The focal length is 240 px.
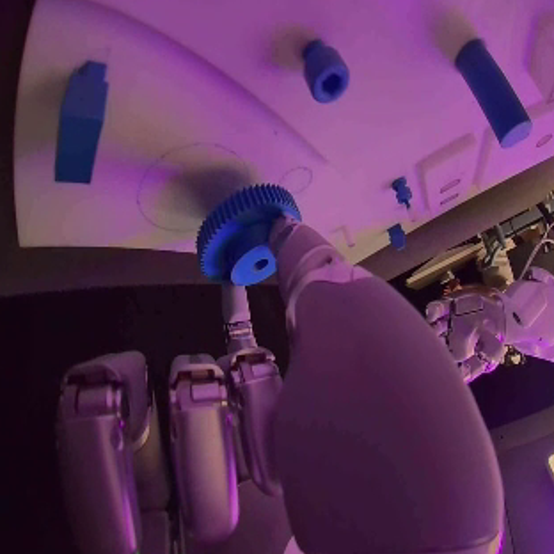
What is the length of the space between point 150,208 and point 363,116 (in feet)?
0.39

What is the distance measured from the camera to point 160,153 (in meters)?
0.10

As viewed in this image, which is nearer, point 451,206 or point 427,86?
point 427,86

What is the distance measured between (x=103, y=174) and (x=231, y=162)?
6.4 cm

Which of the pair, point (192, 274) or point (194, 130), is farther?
point (192, 274)

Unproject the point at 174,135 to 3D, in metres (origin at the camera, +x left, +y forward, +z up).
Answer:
(0.045, 0.096, 0.051)

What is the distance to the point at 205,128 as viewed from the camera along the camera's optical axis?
0.10m

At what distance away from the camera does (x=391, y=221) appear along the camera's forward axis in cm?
26.8

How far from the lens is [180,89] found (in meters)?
0.08

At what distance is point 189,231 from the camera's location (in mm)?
161

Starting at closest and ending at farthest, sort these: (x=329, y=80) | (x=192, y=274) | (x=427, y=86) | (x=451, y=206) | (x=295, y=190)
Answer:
1. (x=329, y=80)
2. (x=427, y=86)
3. (x=295, y=190)
4. (x=192, y=274)
5. (x=451, y=206)

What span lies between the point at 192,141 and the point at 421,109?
0.393 ft

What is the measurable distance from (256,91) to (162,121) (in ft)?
0.13

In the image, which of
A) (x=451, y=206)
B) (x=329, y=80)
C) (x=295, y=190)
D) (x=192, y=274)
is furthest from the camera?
(x=451, y=206)

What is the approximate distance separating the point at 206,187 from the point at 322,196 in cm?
8.9

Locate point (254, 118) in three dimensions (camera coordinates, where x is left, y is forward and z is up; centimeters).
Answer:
(1.1, 10.4, 5.9)

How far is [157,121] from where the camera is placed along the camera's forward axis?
3.40 inches

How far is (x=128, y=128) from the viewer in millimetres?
83

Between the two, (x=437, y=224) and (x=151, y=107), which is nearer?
(x=151, y=107)

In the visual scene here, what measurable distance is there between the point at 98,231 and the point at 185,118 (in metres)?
0.08

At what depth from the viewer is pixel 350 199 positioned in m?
0.20

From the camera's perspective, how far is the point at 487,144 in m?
0.15

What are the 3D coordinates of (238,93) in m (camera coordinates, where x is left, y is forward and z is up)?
(0.017, 0.091, 0.062)
